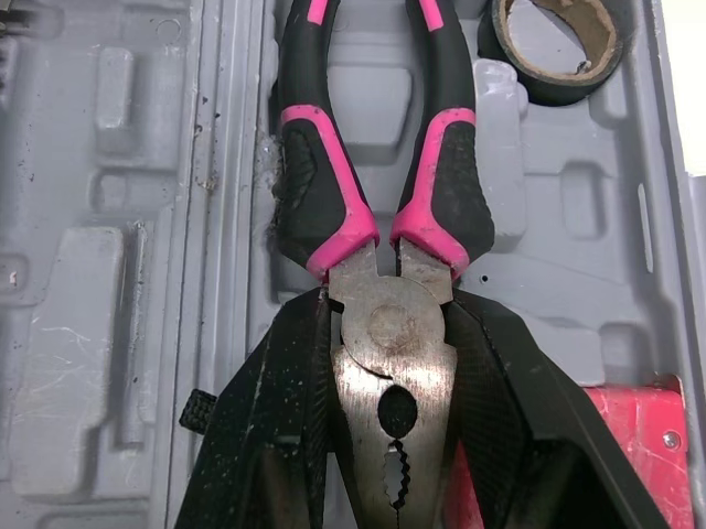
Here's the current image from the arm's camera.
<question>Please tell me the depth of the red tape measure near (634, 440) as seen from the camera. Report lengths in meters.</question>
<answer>Maybe 0.105 m.</answer>
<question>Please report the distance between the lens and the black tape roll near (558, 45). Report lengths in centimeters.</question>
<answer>About 13.1 cm from the camera.</answer>
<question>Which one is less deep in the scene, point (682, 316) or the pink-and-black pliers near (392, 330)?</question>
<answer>It's the pink-and-black pliers near (392, 330).</answer>
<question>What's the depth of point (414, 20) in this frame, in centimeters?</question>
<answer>12.5 cm or so.</answer>
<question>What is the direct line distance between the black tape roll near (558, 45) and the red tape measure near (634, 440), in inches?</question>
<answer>Approximately 4.5 in.</answer>
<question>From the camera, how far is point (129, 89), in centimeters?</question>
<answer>It's 12.0 cm away.</answer>
